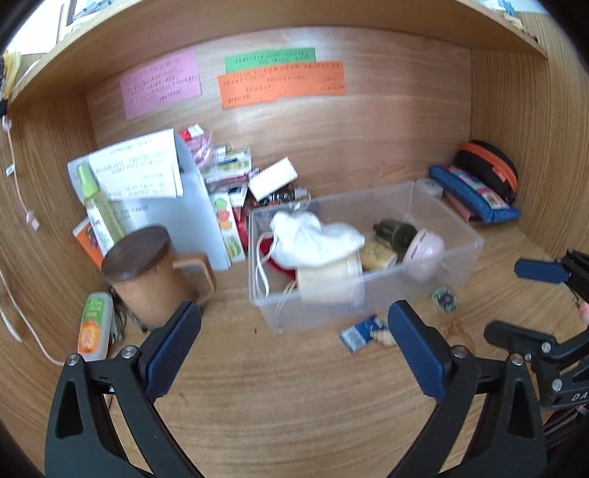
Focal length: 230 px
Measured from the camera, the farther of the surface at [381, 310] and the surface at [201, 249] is the surface at [201, 249].
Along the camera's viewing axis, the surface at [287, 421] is 15.9 cm out.
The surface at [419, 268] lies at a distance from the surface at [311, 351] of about 13.7 cm.
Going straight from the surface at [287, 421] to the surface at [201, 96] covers 44.3 cm.
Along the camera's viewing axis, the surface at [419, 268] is 20.1 cm out.
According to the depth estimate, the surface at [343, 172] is 42.1 cm from the camera.
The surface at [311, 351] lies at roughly 21.8 cm from the camera.
